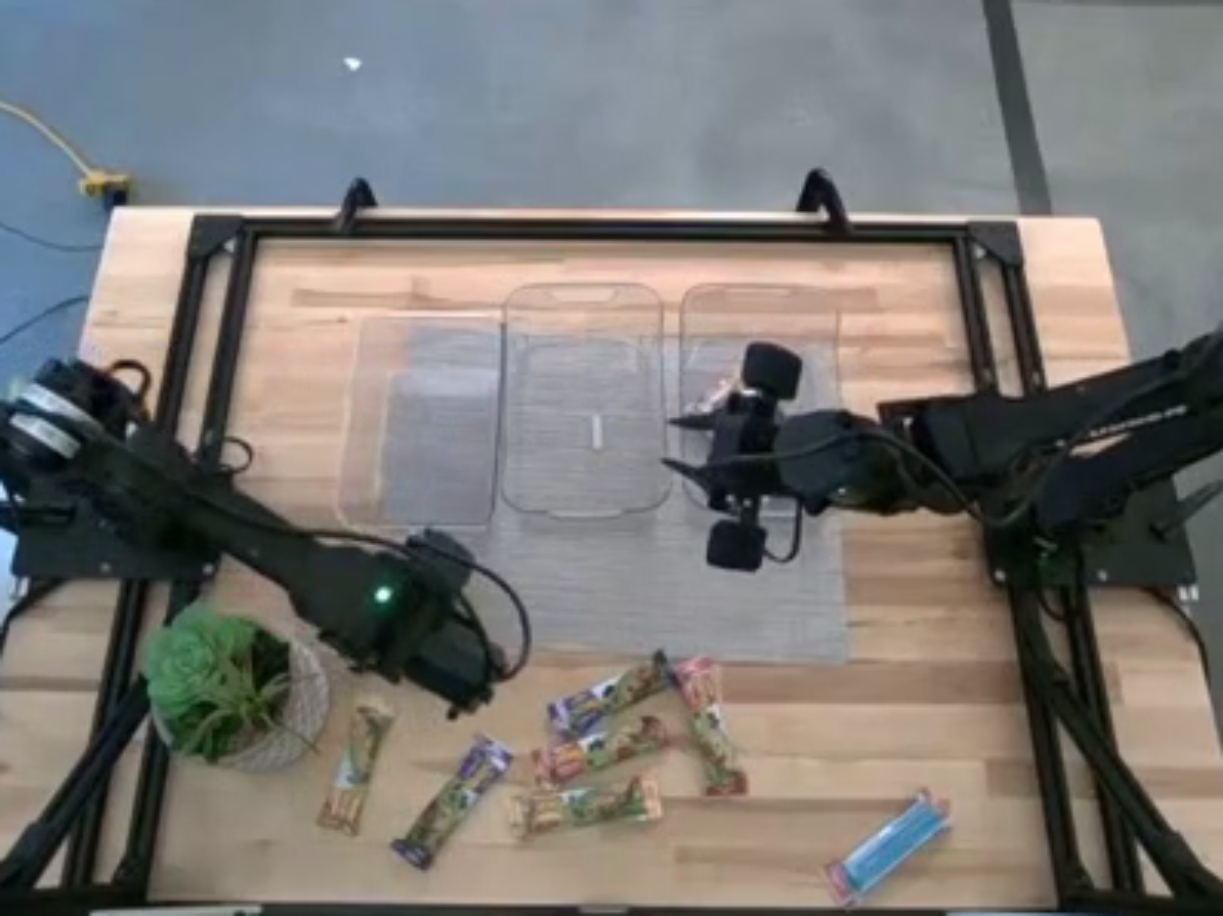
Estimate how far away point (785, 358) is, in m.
0.818
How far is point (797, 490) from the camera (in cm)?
76.7
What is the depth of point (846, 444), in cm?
68.1
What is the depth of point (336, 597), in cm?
70.1
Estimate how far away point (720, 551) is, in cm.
79.0
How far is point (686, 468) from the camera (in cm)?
84.5
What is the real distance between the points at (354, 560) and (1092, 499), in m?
0.647
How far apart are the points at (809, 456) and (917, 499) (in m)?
0.088
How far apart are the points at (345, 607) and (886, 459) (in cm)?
40.2
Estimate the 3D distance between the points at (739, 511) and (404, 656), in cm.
29.3
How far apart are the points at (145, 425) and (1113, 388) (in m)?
0.670
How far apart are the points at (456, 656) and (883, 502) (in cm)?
34.7
